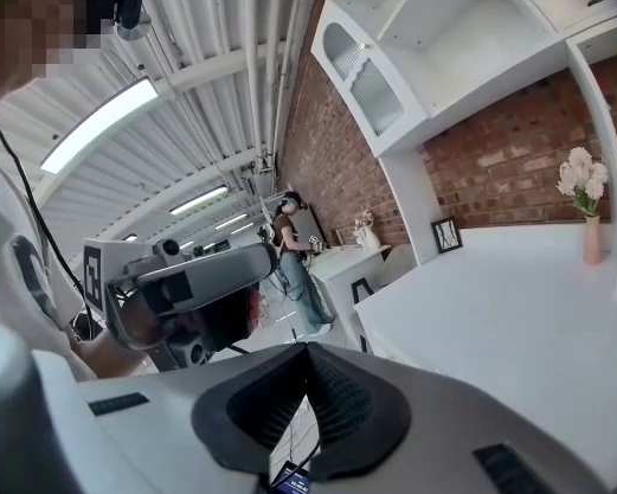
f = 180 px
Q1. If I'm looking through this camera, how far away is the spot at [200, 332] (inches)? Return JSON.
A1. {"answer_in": 5.9}

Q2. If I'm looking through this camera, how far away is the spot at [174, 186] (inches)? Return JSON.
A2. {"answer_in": 108.4}

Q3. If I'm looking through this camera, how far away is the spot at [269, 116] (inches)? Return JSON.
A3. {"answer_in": 73.0}

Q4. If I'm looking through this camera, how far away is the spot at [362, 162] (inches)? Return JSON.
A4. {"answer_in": 49.0}

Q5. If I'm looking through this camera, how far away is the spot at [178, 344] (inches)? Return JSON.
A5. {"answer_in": 4.8}

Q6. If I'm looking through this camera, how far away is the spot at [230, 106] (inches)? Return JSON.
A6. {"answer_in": 71.1}

